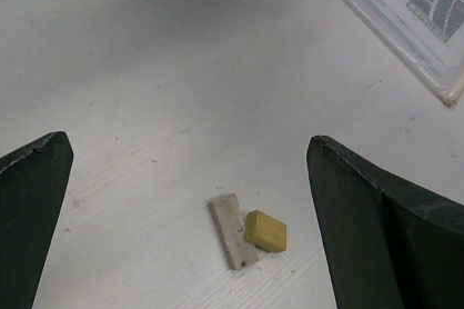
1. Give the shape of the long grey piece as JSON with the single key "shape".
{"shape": "elongated rectangular bar"}
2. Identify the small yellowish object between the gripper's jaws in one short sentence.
It is a small rectangular block.
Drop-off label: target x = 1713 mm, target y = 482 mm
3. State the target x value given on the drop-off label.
1713 mm
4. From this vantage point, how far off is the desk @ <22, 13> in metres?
around 0.358 metres
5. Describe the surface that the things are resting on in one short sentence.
They are on a pale, slightly dirty flat surface with some scuffs and specks.
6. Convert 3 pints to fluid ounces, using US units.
48 US fluid ounces
